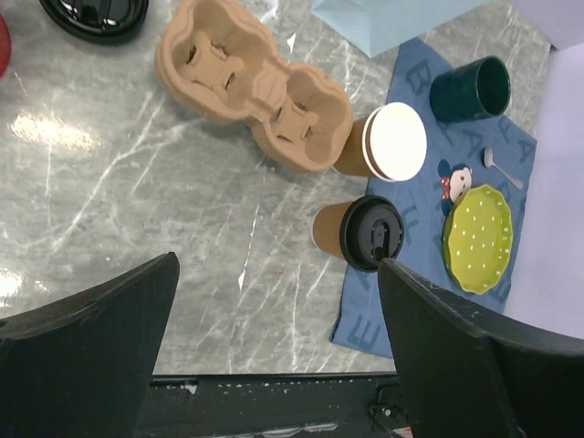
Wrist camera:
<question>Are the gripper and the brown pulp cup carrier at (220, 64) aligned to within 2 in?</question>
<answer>no</answer>
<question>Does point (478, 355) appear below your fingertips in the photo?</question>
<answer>yes</answer>
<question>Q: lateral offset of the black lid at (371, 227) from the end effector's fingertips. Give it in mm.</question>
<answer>right: 93 mm</answer>
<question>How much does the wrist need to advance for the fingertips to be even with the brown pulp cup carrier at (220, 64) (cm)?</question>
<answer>28.4 cm</answer>
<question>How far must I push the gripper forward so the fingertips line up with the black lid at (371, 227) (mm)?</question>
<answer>167 mm</answer>
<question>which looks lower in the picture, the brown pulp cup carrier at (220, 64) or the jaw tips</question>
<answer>the jaw tips</answer>
